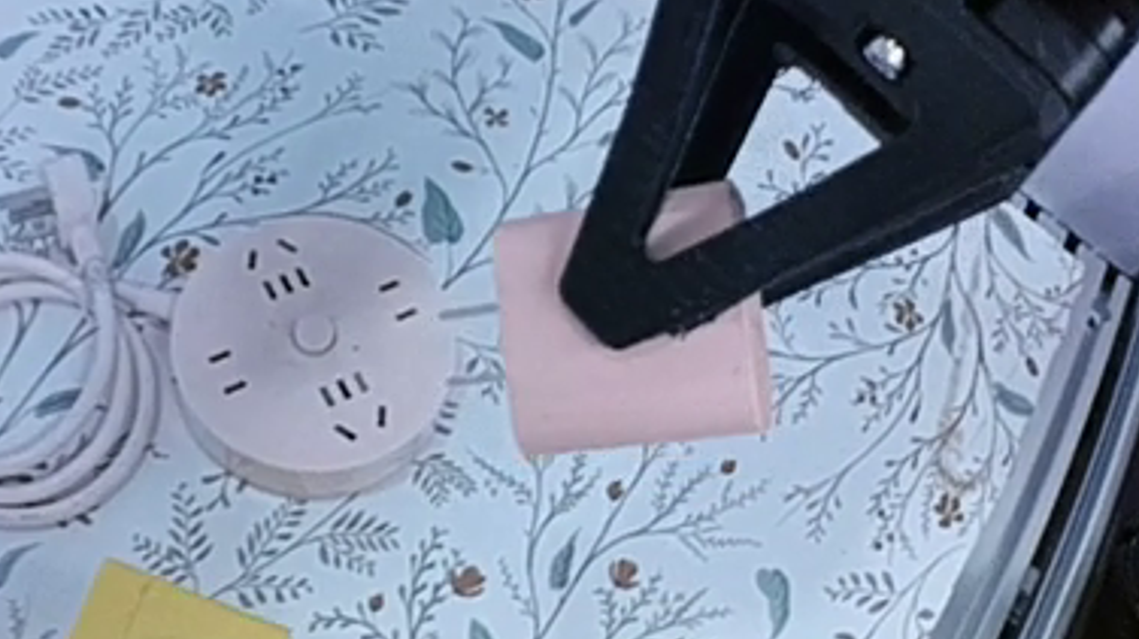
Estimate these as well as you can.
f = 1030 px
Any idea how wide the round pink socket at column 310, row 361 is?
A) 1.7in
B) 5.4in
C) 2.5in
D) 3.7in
D) 3.7in
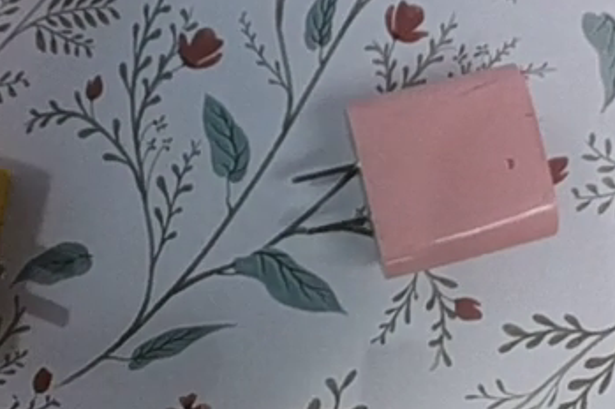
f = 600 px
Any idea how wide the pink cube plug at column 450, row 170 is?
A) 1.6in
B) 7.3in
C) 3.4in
A) 1.6in
